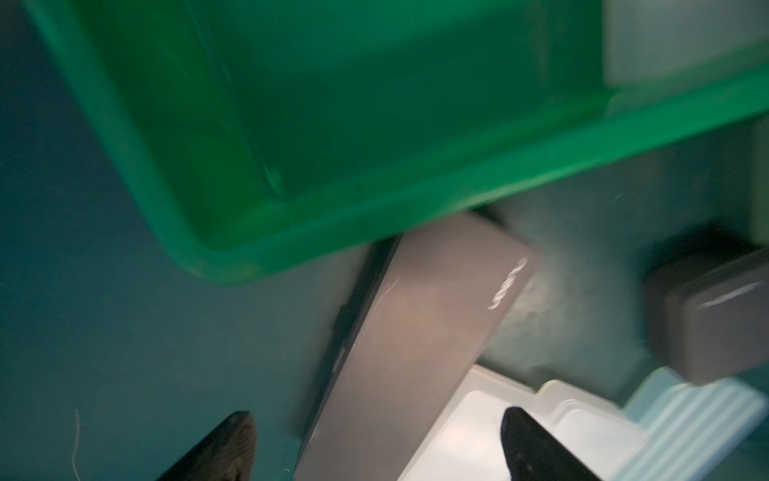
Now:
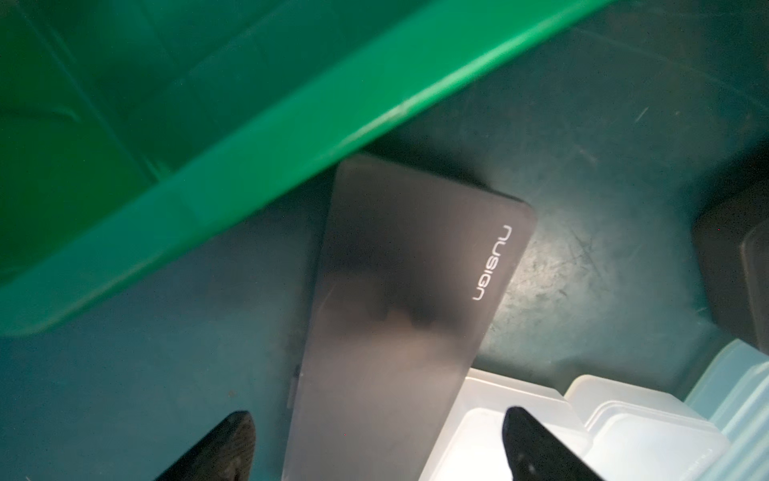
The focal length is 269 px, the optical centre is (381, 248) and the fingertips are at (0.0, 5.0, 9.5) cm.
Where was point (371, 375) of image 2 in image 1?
[404, 354]
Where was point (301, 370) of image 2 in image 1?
[355, 342]
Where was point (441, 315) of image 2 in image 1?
[464, 317]
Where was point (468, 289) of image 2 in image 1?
[486, 300]
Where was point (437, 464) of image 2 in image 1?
[438, 433]
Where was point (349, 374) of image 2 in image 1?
[388, 350]
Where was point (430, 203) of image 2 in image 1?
[473, 234]
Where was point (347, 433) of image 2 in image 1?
[375, 397]
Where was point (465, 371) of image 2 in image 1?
[471, 363]
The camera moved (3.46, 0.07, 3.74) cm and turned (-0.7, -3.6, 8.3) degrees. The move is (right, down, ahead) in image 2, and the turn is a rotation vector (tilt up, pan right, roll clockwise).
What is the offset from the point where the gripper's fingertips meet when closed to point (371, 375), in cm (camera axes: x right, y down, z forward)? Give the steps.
In image 1: (404, 354)
Lens distortion: small
Without the rotation = (404, 354) rotated by (0.7, 3.6, -8.3) degrees = (436, 346)
Disparity in x = 436 − 371 = 65 px
Pixels from centre = 436 − 381 = 55 px
Depth = (focal length × move right − pixels from centre × move ahead) ÷ disparity = (269 × 3.46 − 55 × 3.74) ÷ 65 = (930.74 − 205.7) ÷ 65 = 725.04 ÷ 65 = 11.2 cm
Right of the camera ≈ -0.4 cm
Down from the camera ≈ 4.9 cm
From the fingertips = (right, down, depth) − fingertips = (-0.4, 4.9, 11.2) − (0.0, 5.0, 9.5) = (-0.4, -0.1, 1.7) cm
If I closed now, would that point be between the fingertips? no
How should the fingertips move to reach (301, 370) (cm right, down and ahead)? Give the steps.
In image 1: (355, 342)
Lens distortion: small
Without the rotation = (355, 342) rotated by (0.7, 3.6, -8.3) degrees = (385, 340)
Disparity in x = 385 − 301 = 84 px
Pixels from centre = 385 − 381 = 4 px
Depth = (focal length × move right − pixels from centre × move ahead) ÷ disparity = (269 × 3.46 − 4 × 3.74) ÷ 84 = (930.74 − 14.96) ÷ 84 = 915.78 ÷ 84 = 10.9 cm
Right of the camera ≈ -3.2 cm
Down from the camera ≈ 4.6 cm
From the fingertips = (right, down, depth) − fingertips = (-3.2, 4.6, 10.9) − (0.0, 5.0, 9.5) = (-3.2, -0.4, 1.4) cm
If I closed now, would that point be between the fingertips? maybe
